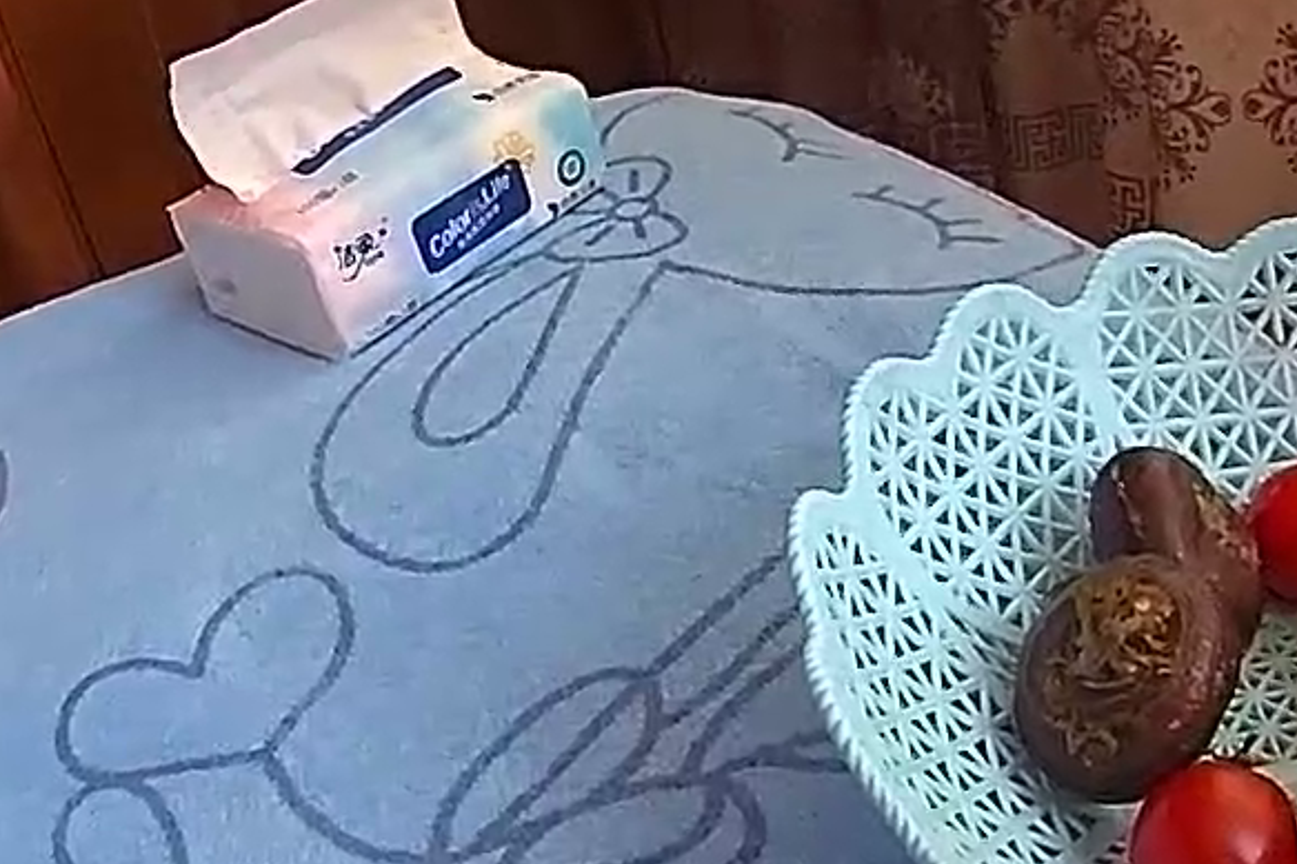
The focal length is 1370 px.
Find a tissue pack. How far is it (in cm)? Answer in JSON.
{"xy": [387, 203], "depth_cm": 42.2}
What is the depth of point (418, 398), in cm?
39.1
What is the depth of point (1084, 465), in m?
0.260
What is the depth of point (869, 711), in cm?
18.9
